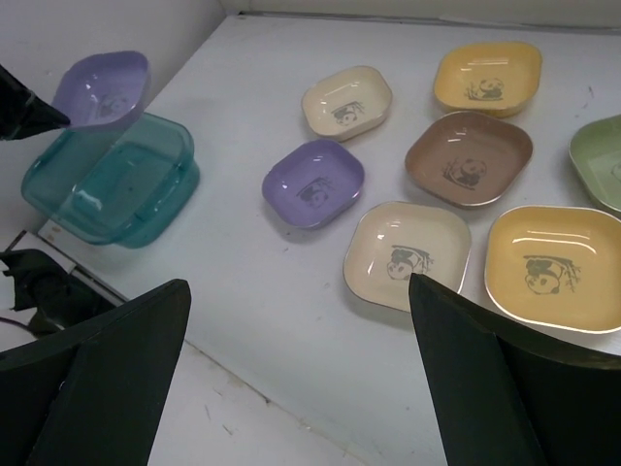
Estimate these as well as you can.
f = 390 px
Measured sideways from the fingers, the position of the cream plate located at (x=402, y=240) is 126 mm right.
Measured along the approach axis, the fingertips are short of the cream plate located at (x=402, y=240) by 241 mm.
